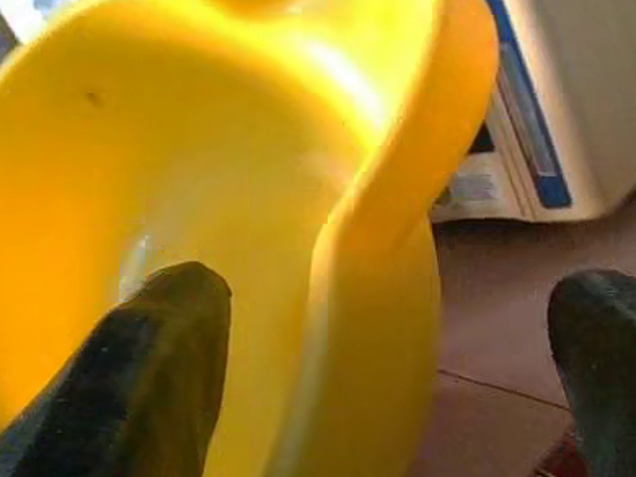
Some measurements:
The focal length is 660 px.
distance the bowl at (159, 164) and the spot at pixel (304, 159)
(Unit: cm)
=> 3.6 centimetres
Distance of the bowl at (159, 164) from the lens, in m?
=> 0.153 metres
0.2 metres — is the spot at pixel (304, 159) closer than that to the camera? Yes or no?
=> Yes
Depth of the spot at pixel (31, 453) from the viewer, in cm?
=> 5.9 centimetres
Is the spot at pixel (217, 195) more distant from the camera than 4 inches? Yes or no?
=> Yes
